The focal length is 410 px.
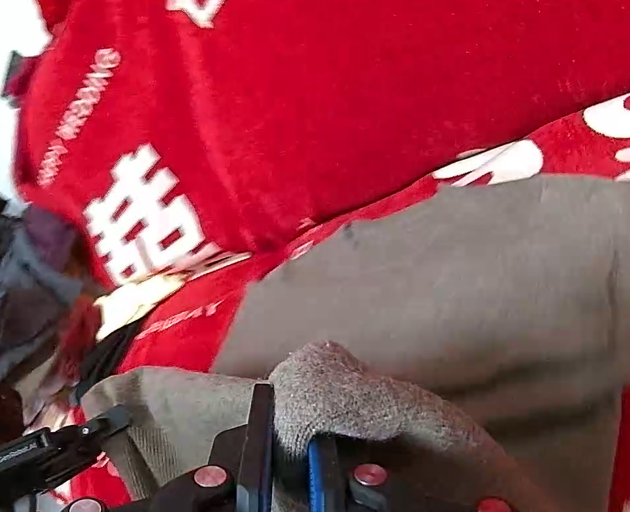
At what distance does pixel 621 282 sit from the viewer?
0.183 metres

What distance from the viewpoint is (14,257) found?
794mm

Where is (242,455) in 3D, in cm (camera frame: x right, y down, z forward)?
(-1.6, 4.5, 8.3)

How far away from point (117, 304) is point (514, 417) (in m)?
0.826

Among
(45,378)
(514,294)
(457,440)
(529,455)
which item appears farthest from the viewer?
(45,378)

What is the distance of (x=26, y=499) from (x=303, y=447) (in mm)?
279

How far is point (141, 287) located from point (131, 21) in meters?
0.537

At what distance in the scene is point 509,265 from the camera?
0.255m

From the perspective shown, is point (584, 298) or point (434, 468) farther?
point (584, 298)

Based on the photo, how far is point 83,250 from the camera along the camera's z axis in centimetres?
88.2

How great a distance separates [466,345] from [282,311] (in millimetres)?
229

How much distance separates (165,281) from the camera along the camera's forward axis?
31.29 inches

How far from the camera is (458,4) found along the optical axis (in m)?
0.287

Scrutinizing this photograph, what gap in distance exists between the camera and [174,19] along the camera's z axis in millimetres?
440

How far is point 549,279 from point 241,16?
1.301 feet

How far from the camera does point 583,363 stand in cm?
17.1

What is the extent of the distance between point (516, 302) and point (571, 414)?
8.5 cm

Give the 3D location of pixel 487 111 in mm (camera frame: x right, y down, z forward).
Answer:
(164, -140, 347)

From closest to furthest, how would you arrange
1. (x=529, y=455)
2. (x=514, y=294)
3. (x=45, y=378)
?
(x=529, y=455), (x=514, y=294), (x=45, y=378)

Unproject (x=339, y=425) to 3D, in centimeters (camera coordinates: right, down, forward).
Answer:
(0.6, 4.1, 9.2)

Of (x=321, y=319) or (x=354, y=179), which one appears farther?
(x=354, y=179)

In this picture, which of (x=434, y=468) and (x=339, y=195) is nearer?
(x=434, y=468)

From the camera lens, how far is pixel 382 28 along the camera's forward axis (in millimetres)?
333
